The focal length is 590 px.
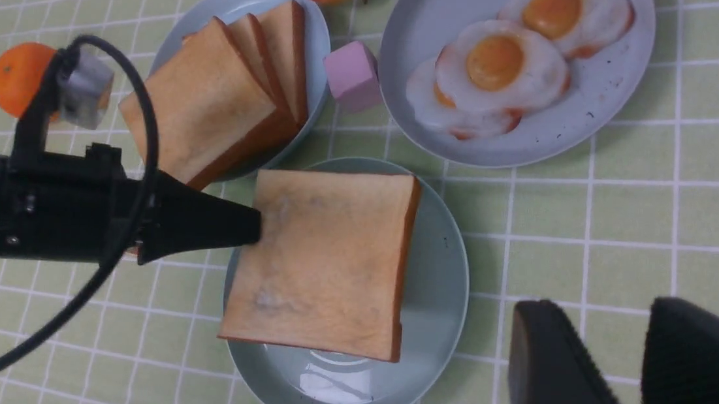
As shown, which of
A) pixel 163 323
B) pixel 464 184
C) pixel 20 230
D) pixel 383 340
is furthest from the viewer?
pixel 163 323

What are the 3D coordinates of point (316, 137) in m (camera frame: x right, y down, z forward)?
(-0.035, -0.052, 0.480)

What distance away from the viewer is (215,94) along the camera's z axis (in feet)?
1.521

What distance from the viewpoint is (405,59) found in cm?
46.1

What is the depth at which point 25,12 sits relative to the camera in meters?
0.699

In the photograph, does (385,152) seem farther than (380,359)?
Yes

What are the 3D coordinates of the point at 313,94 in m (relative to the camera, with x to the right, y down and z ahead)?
(-0.038, -0.088, 0.487)

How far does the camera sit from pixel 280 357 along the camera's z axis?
43.5 centimetres

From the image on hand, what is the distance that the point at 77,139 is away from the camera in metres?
0.598

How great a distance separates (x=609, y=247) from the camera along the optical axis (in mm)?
365

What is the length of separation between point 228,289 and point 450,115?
0.212m

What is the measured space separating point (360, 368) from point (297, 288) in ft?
0.235

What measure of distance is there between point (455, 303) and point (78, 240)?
0.756 feet

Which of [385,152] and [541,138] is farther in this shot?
[385,152]

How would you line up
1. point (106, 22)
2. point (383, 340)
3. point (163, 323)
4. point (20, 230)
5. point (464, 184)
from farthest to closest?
point (106, 22), point (163, 323), point (464, 184), point (383, 340), point (20, 230)

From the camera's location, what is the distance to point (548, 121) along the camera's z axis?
400 mm

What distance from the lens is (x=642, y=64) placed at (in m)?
0.375

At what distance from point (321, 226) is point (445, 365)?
0.393 ft

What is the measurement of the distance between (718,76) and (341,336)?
285mm

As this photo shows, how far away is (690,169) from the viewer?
0.359 meters

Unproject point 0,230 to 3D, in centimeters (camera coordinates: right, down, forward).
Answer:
(-18.9, 1.5, 31.5)

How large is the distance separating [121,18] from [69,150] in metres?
0.148

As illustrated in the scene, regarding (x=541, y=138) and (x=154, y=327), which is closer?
(x=541, y=138)
